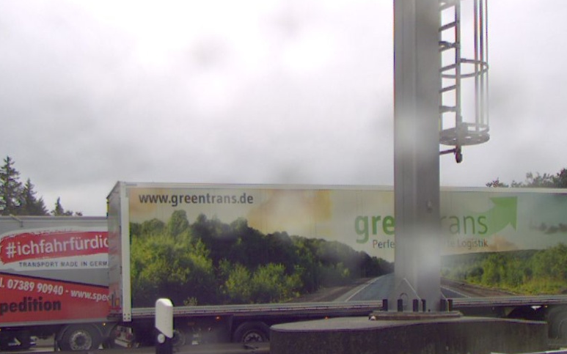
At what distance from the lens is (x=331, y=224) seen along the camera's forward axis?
17.1m

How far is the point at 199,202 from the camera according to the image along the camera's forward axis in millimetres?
16016

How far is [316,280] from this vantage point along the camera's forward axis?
55.0ft

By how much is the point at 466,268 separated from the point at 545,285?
2.31 meters

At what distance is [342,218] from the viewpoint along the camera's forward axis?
17.2 m

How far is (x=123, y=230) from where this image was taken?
15369 millimetres

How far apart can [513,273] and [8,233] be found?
13116 millimetres

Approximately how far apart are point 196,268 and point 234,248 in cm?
95

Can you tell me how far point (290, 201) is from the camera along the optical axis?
16777mm

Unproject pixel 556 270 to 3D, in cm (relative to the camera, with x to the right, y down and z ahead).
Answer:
(693, 233, 1900)

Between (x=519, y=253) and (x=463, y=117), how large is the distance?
958 cm

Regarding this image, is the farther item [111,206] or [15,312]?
[15,312]

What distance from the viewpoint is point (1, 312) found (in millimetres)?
18322

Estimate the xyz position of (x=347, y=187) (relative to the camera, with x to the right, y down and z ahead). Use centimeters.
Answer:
(148, 25, 1733)

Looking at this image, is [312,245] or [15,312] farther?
[15,312]

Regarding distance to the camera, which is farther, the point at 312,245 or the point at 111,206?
the point at 312,245

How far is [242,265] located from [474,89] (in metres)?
7.31

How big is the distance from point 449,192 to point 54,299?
10621 millimetres

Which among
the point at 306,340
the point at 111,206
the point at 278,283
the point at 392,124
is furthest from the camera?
the point at 278,283

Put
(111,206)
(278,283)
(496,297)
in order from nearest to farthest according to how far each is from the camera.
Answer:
(111,206)
(278,283)
(496,297)

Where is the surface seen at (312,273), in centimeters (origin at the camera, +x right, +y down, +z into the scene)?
(64, 215, 1671)

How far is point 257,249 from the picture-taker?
641 inches

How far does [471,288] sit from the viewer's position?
59.3 ft
